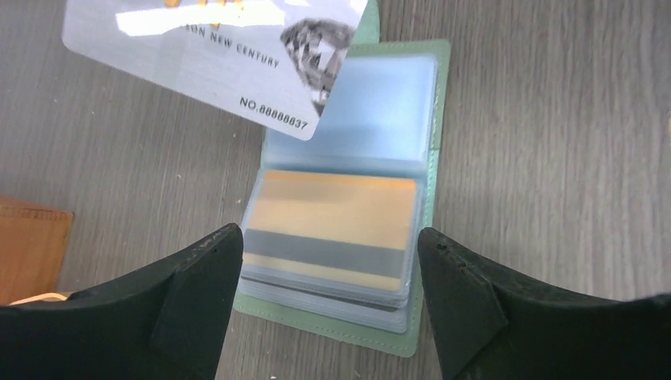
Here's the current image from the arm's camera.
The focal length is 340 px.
am i left of the white card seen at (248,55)
(yes/no) no
Forward gap along the gripper's pointing direction between gripper tips and the white card? approx. 2.5 cm
Approach-axis distance from fingertips to the card holder seen at (369,107), please. approx. 6.5 cm
